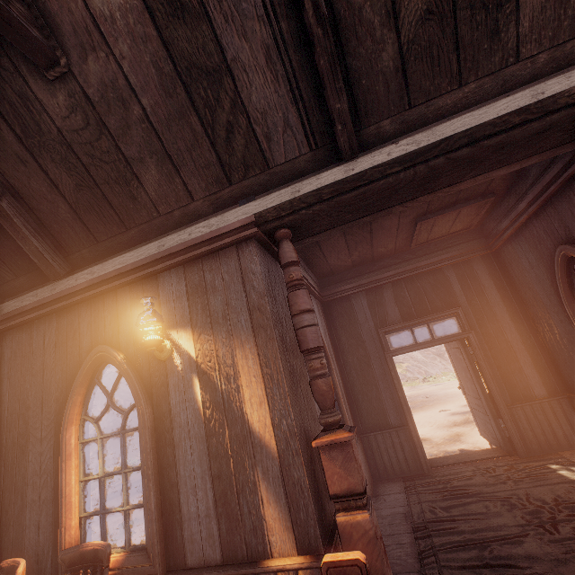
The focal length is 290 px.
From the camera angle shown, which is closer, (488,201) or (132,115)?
(132,115)

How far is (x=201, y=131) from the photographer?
10.1ft

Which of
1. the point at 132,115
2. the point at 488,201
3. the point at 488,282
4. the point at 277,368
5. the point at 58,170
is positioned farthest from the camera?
the point at 488,282

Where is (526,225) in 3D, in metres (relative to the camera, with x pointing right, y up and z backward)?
(3.98, 1.03, -4.79)

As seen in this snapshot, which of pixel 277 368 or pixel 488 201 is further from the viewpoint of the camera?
pixel 488 201

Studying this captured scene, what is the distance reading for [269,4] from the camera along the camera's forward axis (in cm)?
255

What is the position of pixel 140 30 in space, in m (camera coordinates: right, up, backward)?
(-1.37, 2.39, -2.67)

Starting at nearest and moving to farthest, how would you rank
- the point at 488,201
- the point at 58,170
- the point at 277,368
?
the point at 277,368
the point at 58,170
the point at 488,201

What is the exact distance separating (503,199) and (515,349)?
2847mm

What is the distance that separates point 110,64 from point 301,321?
3.13 metres

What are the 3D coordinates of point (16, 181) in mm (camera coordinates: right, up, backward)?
(-3217, 1254, -3414)

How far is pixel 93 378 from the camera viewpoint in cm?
336

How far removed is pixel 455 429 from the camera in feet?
35.9

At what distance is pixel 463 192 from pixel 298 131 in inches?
121

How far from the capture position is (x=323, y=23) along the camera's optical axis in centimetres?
242

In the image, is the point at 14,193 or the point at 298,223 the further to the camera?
the point at 14,193

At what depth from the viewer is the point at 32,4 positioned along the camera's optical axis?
260 cm

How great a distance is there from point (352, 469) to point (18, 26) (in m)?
4.73

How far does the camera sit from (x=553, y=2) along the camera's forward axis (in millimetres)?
2471

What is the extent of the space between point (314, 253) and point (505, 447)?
5048mm

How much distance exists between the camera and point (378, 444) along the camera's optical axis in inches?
229

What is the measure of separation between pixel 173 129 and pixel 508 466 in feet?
23.2

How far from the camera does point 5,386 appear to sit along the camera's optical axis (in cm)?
375
